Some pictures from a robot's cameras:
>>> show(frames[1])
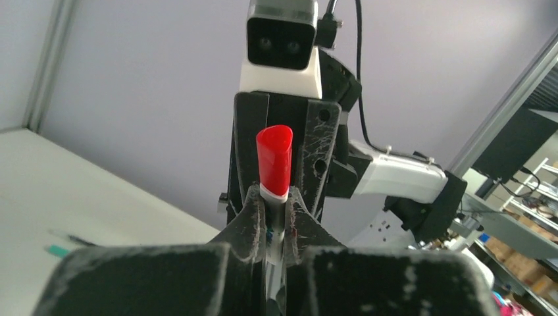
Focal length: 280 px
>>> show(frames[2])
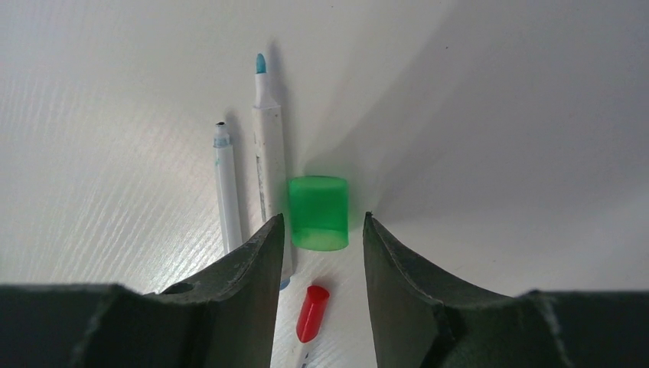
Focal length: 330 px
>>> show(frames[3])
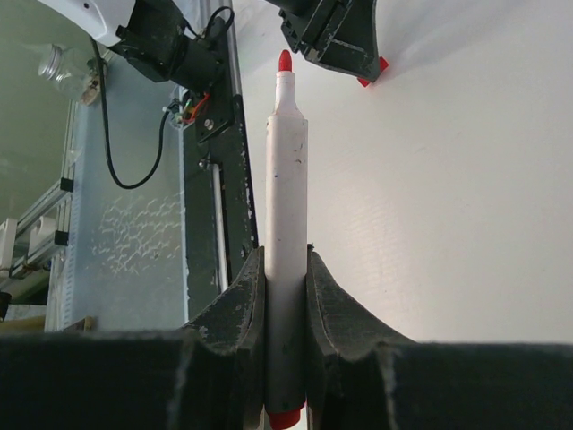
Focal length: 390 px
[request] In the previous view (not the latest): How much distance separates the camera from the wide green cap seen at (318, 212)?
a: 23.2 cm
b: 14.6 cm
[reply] b
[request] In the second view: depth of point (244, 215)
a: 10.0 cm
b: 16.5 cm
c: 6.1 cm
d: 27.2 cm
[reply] b
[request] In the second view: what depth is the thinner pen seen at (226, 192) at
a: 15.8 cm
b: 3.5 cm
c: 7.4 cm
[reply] a
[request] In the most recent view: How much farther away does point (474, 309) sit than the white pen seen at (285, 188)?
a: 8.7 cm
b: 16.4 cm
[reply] b
